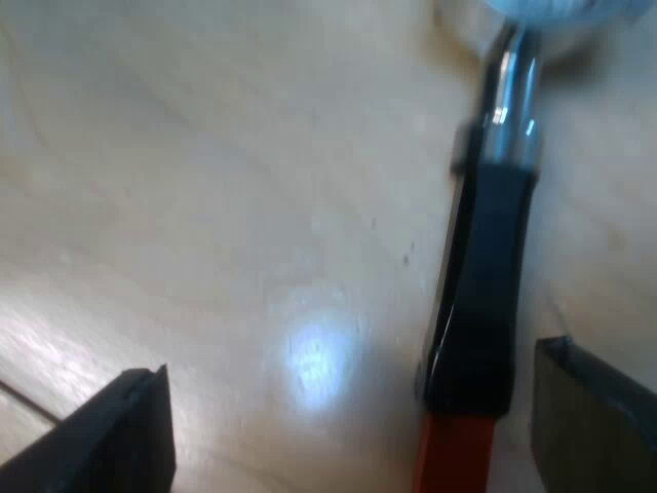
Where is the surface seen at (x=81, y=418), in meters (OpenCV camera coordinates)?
(-0.036, 0.022, 0.089)

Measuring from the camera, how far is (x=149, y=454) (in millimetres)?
100

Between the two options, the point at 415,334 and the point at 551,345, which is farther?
the point at 415,334

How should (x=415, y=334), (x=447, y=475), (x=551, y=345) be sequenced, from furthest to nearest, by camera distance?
(x=415, y=334)
(x=447, y=475)
(x=551, y=345)

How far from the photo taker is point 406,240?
8.52 inches

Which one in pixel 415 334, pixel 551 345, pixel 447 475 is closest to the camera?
pixel 551 345

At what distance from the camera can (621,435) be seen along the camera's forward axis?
7.9 centimetres

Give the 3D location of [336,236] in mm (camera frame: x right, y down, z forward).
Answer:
(-1, -7, 217)

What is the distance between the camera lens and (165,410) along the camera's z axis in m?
0.110

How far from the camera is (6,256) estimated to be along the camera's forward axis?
22.0cm

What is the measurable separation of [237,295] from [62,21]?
0.117 meters

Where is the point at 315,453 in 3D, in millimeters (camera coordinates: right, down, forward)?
(-7, 65, 210)

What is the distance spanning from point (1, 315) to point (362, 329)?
0.124 meters

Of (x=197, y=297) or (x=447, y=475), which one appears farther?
(x=197, y=297)

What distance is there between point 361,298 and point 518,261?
55mm

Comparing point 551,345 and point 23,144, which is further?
point 23,144

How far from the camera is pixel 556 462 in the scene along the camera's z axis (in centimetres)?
9.8

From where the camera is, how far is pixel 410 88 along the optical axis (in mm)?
220

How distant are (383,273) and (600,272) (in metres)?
0.073

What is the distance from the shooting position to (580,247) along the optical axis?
214mm

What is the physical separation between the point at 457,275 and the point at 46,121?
0.503ft

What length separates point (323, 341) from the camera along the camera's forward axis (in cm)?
21.3

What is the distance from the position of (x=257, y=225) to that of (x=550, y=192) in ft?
0.334
